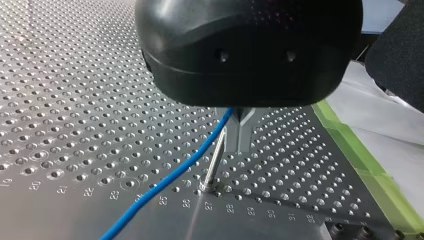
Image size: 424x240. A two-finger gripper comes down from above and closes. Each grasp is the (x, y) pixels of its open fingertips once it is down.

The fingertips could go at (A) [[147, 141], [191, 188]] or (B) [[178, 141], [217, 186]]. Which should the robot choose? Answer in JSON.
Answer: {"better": "B", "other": "misses"}

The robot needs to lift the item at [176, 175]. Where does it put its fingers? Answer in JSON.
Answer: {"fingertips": [[189, 142], [212, 171]]}

